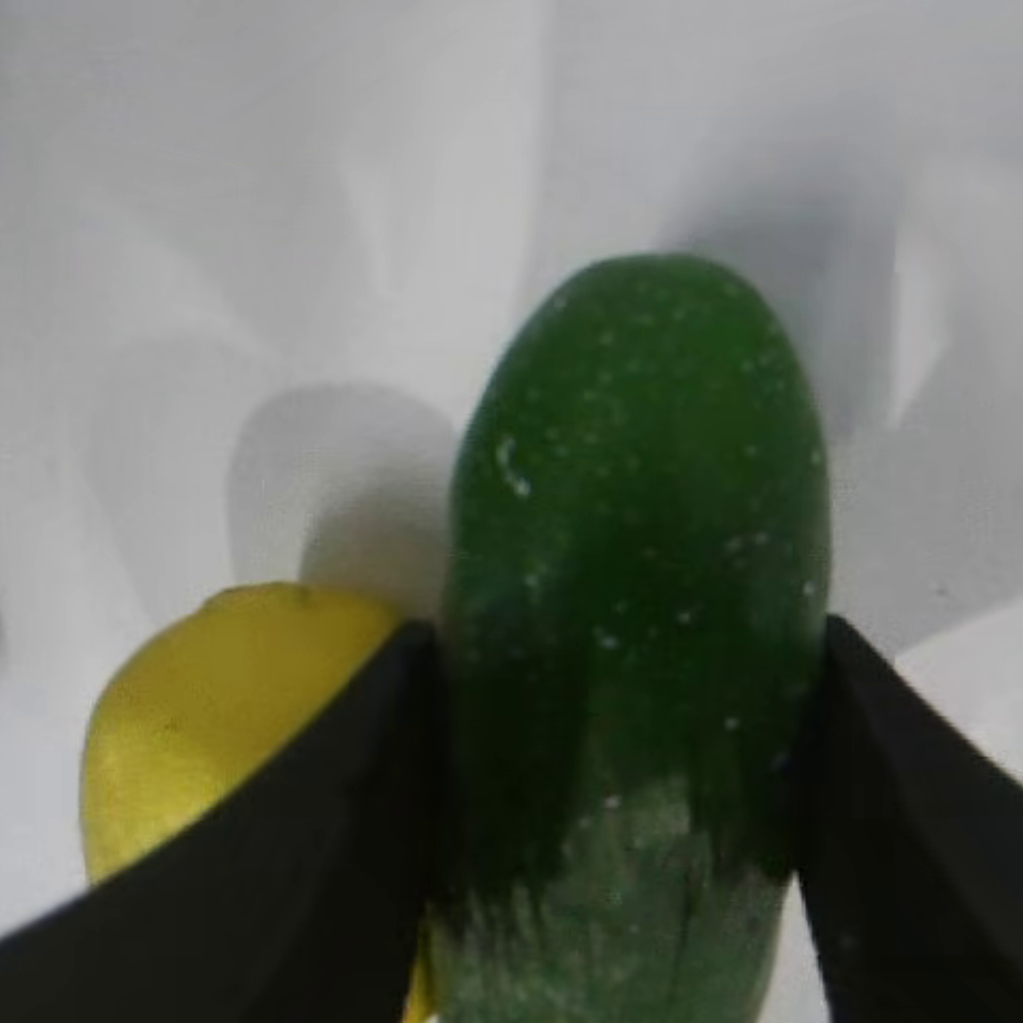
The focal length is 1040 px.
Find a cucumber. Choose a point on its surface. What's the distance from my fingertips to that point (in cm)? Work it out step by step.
Where the fingertips would meet: pixel (616, 692), depth ≈ 12.1 cm
Cucumber: pixel (634, 602), depth ≈ 9.3 cm
Ahead = object depth - fingertip depth = 9.3 - 12.1 = -2.8 cm
Right of the fingertips ≈ 0.2 cm
Down from the fingertips ≈ -1.4 cm
Distance = √(ahead² + right² + down²) = √((-2.8)² + 0.2² + (-1.4)²) = 3.1 cm
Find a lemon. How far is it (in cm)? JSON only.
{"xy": [231, 680], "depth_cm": 13.2}
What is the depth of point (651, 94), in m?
0.111
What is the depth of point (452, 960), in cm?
10.9
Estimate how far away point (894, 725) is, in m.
0.092
